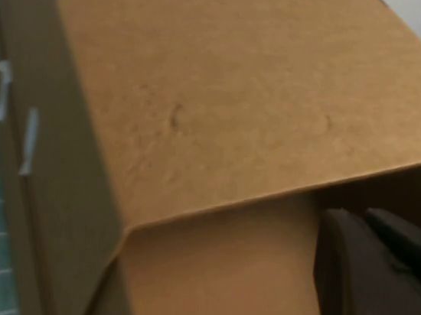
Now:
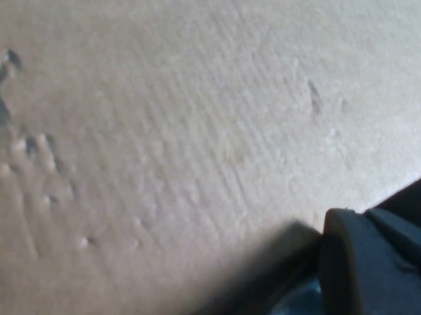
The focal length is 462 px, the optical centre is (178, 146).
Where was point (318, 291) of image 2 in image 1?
moved
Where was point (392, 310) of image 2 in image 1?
on the gripper
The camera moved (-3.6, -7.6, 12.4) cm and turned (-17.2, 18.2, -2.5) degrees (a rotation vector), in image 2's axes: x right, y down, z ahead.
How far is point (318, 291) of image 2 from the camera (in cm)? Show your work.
Match in image 1: it moved, so can't triangulate
Depth by eye ≈ 11.0 cm
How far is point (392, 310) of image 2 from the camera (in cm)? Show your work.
Match in image 1: it moves with the camera, so can't triangulate
Depth by eye ≈ 7.1 cm
